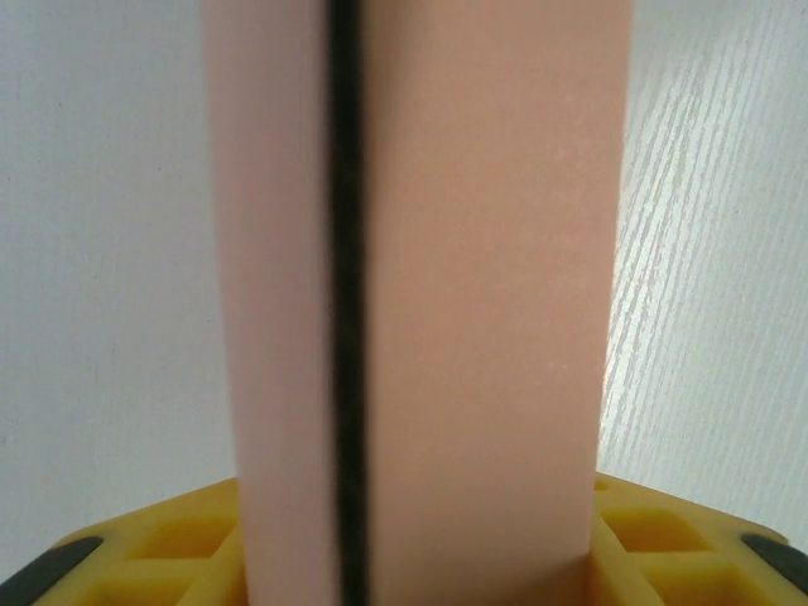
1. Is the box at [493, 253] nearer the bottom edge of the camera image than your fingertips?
no
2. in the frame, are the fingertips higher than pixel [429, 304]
no
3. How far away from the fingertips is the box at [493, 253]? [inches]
2.2
